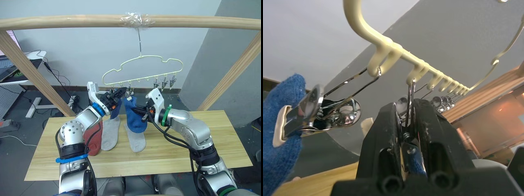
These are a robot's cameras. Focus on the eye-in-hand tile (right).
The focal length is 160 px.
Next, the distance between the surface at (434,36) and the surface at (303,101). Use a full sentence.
distance from the surface at (434,36) to the surface at (303,101) is roughly 0.715 metres
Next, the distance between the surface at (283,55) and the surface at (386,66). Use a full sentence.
distance from the surface at (283,55) to the surface at (386,66) is roughly 0.868 metres
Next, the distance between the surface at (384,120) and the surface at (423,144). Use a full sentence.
distance from the surface at (384,120) to the surface at (423,144) is roughly 0.023 metres
